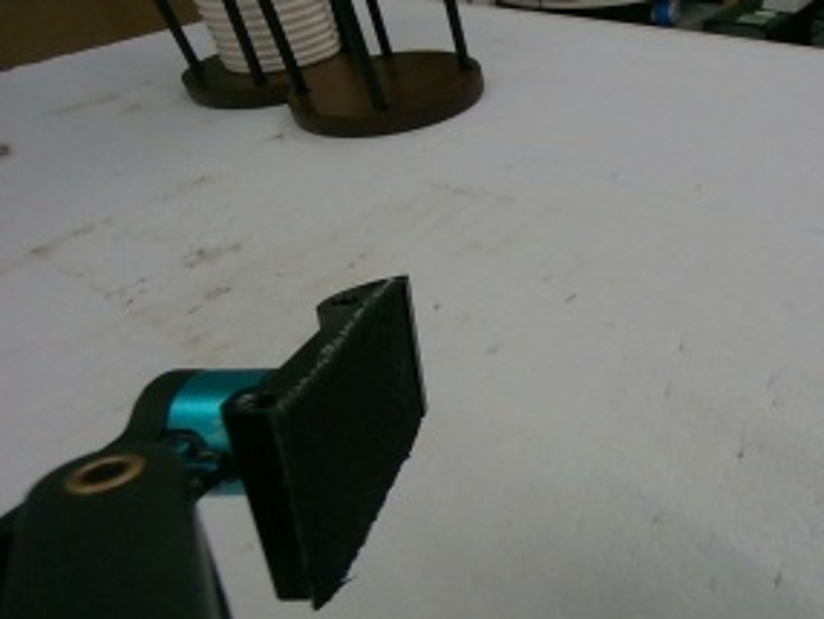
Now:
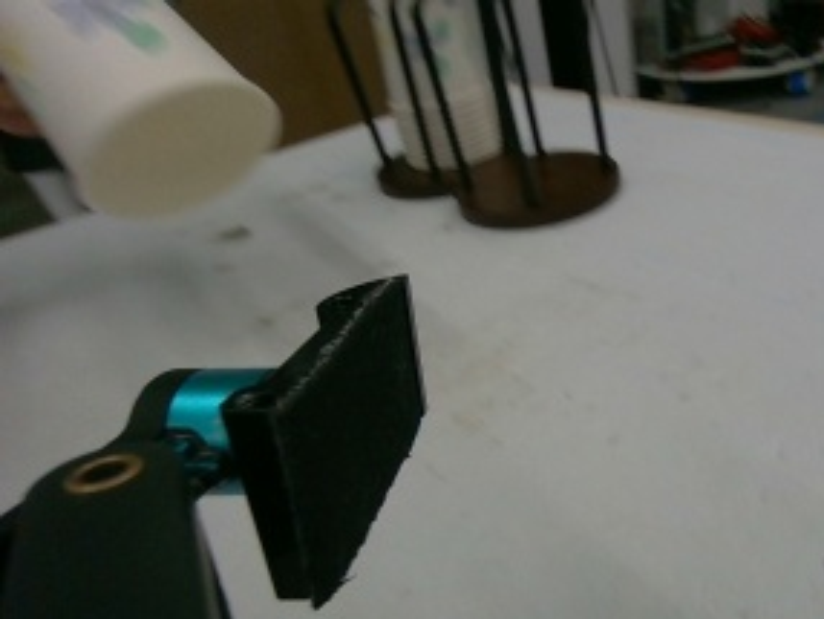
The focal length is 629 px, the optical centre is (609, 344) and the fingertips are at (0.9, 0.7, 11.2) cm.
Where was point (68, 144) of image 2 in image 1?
out of view
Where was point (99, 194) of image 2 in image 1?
out of view
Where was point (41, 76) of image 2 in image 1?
out of view
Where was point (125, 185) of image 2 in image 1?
out of view
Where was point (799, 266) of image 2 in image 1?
[686, 161]
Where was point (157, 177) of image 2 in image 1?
out of view
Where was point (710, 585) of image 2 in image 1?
[617, 492]
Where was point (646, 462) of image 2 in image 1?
[534, 368]
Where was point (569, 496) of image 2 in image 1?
[447, 414]
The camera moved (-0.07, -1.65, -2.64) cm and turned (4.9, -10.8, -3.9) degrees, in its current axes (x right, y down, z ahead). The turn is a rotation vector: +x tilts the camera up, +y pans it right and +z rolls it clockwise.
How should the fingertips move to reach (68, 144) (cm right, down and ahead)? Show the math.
Same point in image 1: out of view, so can't triangulate
Depth by eye ≈ 19.8 cm
Right of the camera ≈ -17.2 cm
Down from the camera ≈ -6.4 cm
Offset = (right, down, depth) − fingertips = (-17.2, -6.4, 19.8) − (0.9, 0.7, 11.2) = (-18.1, -7.1, 8.6) cm
Between the fingers? no
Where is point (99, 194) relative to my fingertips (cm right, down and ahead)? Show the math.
Same point in image 1: out of view, so can't triangulate
Depth by eye ≈ 20.9 cm
Right of the camera ≈ -17.2 cm
Down from the camera ≈ -5.1 cm
Offset = (right, down, depth) − fingertips = (-17.2, -5.1, 20.9) − (0.9, 0.7, 11.2) = (-18.1, -5.8, 9.7) cm
Between the fingers? no
